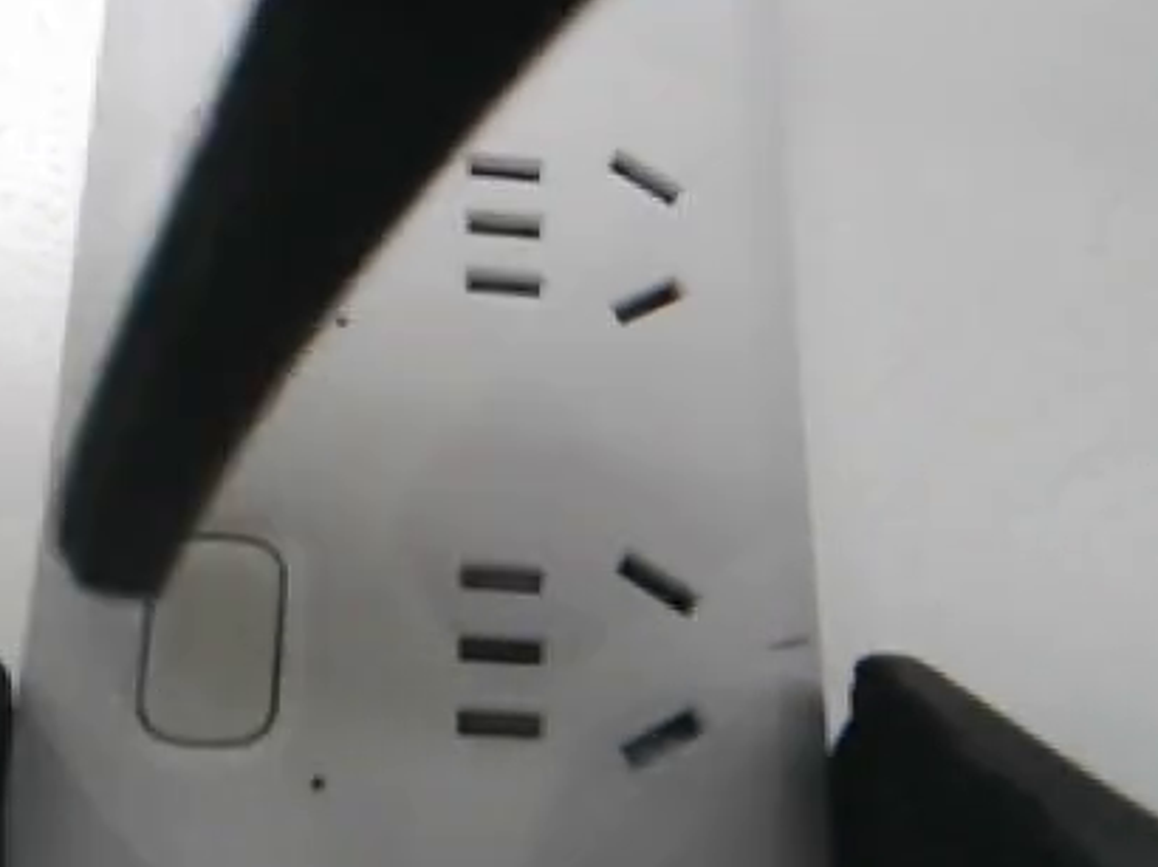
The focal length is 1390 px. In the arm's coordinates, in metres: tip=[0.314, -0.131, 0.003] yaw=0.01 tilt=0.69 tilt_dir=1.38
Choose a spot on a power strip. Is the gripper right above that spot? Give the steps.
Power strip: pixel (427, 848)
Where the gripper would land: (440, 815)
Offset right in the picture ≈ -0.003 m
Offset up in the picture ≈ -0.003 m
Picture right, in the arm's axes = (cos(yaw), sin(yaw)) = (cos(0.01), sin(0.01)) = (1.000, 0.010)
Picture up, in the arm's axes = (-sin(yaw), cos(yaw)) = (-0.010, 1.000)
Move = offset right × picture right + offset up × picture up = -0.003 × (1.000, 0.010) + (-0.003) × (-0.010, 1.000) = (-0.003, -0.003) m
Goal = tip + move = (0.314, -0.131) + (-0.003, -0.003) = (0.311, -0.134) m
Distance to move = √((-0.003)² + (-0.003)²) = 0.004 m
Lined up (within 0.02 m)? 0.004 < 0.02, so yes
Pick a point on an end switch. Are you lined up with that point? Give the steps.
End switch: pixel (207, 645)
Where the gripper would land: (440, 815)
Offset right in the picture ≈ -0.021 m
Offset up in the picture ≈ 0.013 m
Picture right, in the arm's axes = (cos(yaw), sin(yaw)) = (cos(0.01), sin(0.01)) = (1.000, 0.010)
Picture up, in the arm's axes = (-sin(yaw), cos(yaw)) = (-0.010, 1.000)
Move = offset right × picture right + offset up × picture up = -0.021 × (1.000, 0.010) + 0.013 × (-0.010, 1.000) = (-0.021, 0.013) m
Goal = tip + move = (0.314, -0.131) + (-0.021, 0.013) = (0.293, -0.118) m
Distance to move = √((-0.021)² + 0.013²) = 0.025 m
Lined up (within 0.02 m)? 0.025 ≥ 0.02, so no
